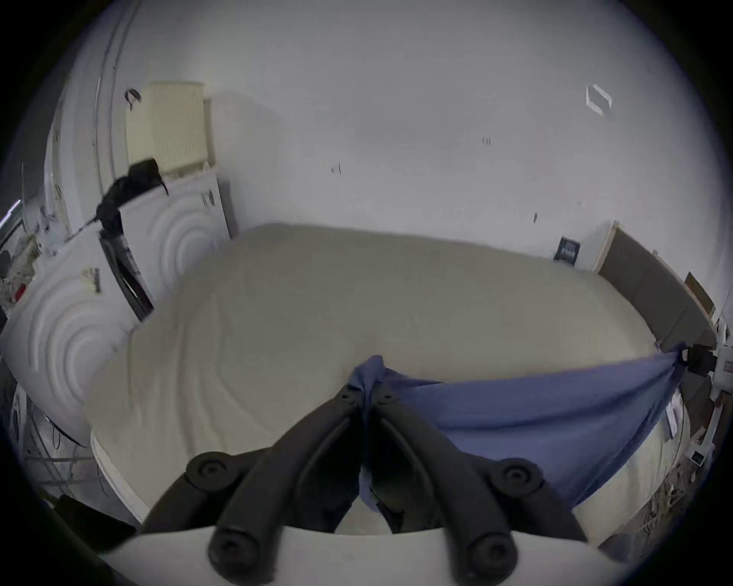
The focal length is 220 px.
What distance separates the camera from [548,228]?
822 mm

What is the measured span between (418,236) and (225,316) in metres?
0.81

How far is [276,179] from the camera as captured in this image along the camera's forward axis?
0.90 m

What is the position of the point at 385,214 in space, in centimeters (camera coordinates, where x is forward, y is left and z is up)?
(94.4, -8.5, 36.2)

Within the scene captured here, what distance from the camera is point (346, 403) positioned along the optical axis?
89mm

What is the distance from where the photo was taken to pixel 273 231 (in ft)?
3.02

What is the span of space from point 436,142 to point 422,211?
0.32 meters

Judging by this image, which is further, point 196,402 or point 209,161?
point 209,161

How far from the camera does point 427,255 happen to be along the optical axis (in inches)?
30.05

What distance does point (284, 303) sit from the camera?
0.52 meters

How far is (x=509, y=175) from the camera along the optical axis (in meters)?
0.73

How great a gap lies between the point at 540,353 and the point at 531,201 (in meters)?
0.78

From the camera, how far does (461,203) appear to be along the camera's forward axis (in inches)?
33.61

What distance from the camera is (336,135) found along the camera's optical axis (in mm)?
751

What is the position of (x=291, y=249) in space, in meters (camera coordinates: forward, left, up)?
(0.764, 0.283, 0.165)

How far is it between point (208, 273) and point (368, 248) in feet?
1.96

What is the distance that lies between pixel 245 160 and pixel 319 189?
437 millimetres

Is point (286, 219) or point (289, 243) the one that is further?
point (286, 219)

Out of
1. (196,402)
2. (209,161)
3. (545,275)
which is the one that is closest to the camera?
(196,402)

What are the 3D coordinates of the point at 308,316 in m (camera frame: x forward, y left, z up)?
(0.489, 0.136, -0.053)

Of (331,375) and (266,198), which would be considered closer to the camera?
(331,375)

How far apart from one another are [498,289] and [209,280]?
94.3cm

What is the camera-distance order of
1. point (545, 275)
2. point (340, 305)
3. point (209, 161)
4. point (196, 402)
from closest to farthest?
1. point (196, 402)
2. point (340, 305)
3. point (545, 275)
4. point (209, 161)
